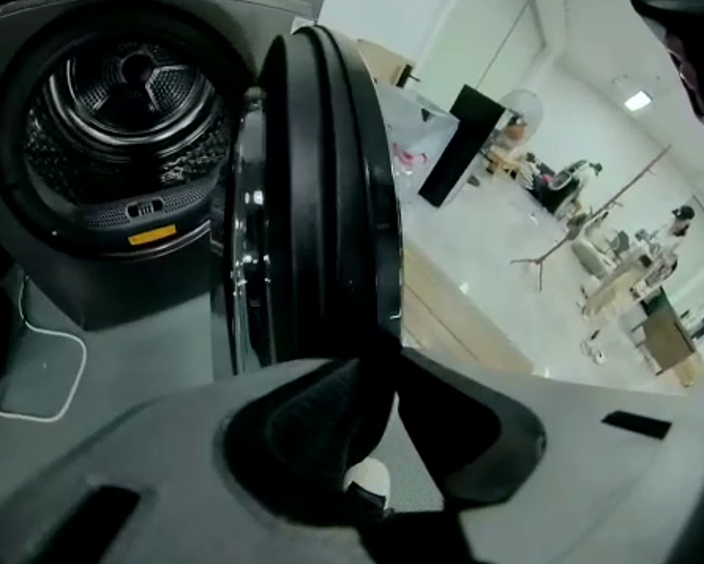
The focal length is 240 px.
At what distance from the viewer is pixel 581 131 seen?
107.50 inches

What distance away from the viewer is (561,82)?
8.227 feet

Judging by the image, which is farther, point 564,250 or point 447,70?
point 564,250

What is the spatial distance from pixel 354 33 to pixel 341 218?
59.98 inches

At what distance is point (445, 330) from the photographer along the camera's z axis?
46.55 inches

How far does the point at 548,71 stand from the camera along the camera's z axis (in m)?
2.53

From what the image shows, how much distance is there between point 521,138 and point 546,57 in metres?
2.44

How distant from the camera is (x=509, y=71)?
220.3 cm

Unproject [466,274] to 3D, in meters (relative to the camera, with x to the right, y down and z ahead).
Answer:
(0.875, -0.039, 1.714)

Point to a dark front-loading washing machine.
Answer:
(127, 116)

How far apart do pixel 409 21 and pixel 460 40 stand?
0.99 metres

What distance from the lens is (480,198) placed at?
2663 millimetres

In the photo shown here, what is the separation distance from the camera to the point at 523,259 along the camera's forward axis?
2.14m

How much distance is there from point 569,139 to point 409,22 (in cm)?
445.8

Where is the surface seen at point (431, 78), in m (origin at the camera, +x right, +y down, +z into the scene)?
(0.732, -1.902, 1.648)

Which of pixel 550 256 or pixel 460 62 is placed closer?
pixel 460 62

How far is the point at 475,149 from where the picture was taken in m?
1.55

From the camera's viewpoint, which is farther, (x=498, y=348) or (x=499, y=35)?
(x=499, y=35)
